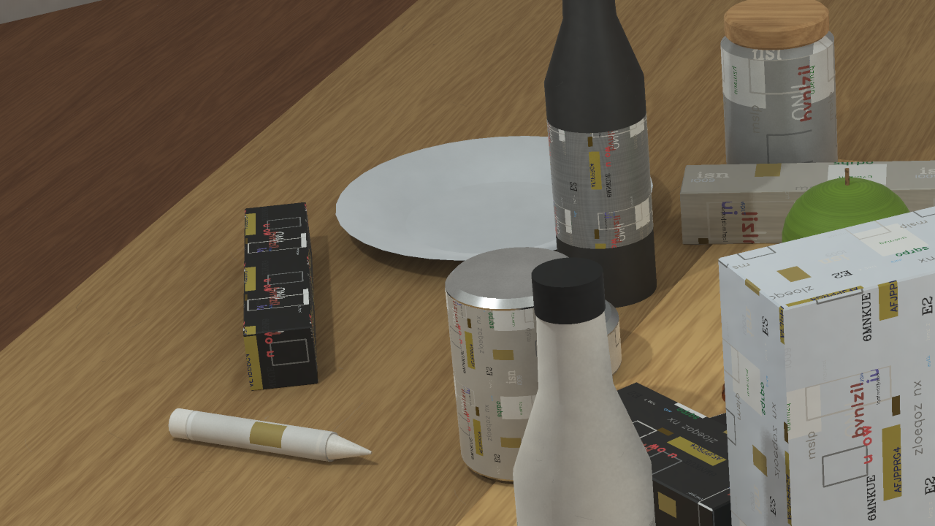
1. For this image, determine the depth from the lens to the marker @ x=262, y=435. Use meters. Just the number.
1.468
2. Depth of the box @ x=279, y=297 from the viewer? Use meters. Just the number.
1.576
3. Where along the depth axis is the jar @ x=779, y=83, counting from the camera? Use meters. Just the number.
1.694
